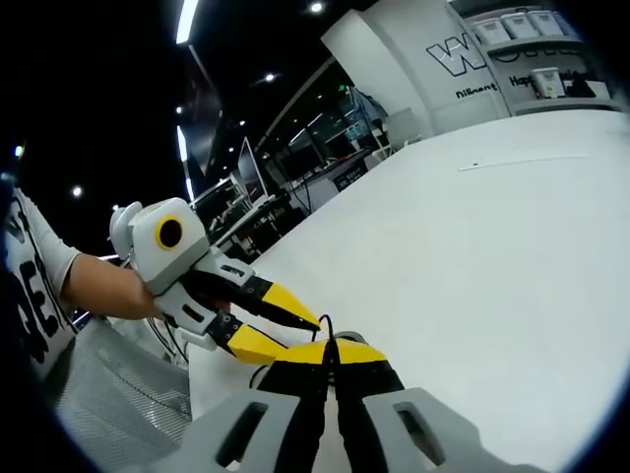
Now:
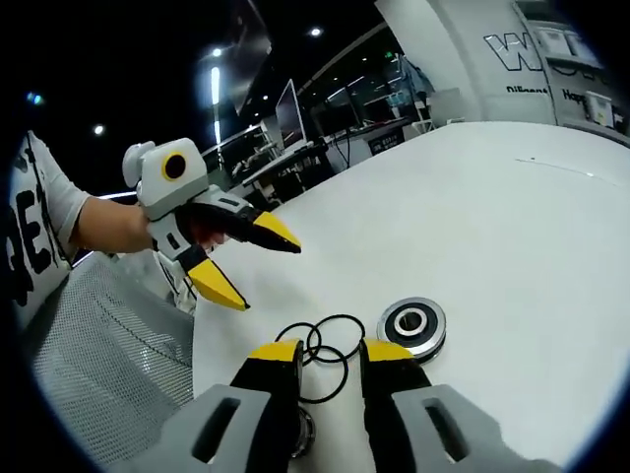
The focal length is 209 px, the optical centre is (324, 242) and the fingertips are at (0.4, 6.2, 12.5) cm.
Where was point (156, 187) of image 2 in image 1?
[153, 259]
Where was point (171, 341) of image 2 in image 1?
[176, 396]
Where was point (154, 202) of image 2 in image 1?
[154, 276]
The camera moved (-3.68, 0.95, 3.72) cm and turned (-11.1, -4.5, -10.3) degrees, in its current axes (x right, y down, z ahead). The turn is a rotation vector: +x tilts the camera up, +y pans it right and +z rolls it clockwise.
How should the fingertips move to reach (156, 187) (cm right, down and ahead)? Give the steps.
In image 1: (153, 259)
Lens distortion: too large to triangulate
Depth ≈ 13.7 cm
Right of the camera ≈ -15.1 cm
Down from the camera ≈ -4.9 cm
From the fingertips = (right, down, depth) - fingertips = (-15.1, -4.9, 13.7) - (0.4, 6.2, 12.5) = (-15.5, -11.1, 1.2) cm
Is that point where the fingertips would close? no
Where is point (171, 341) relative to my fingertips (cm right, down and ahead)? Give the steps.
In image 1: (176, 396)
Lens distortion: too large to triangulate
Depth ≈ 18.7 cm
Right of the camera ≈ -19.1 cm
Down from the camera ≈ 12.4 cm
From the fingertips = (right, down, depth) - fingertips = (-19.1, 12.4, 18.7) - (0.4, 6.2, 12.5) = (-19.5, 6.2, 6.2) cm
Is that point where the fingertips would close? no
